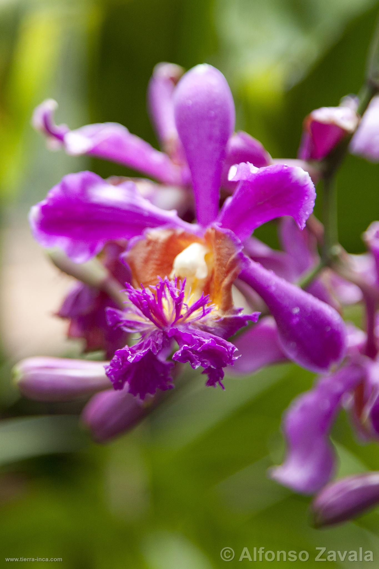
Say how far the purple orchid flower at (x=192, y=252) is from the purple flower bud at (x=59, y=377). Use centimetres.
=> about 3.1 centimetres
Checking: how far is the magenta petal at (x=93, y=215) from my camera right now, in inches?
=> about 5.7 inches
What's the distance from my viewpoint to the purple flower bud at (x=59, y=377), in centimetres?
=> about 14.7 centimetres
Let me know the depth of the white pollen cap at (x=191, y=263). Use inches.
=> about 5.5 inches
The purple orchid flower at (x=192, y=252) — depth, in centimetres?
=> about 14.0 centimetres
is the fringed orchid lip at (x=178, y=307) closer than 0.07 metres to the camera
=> no
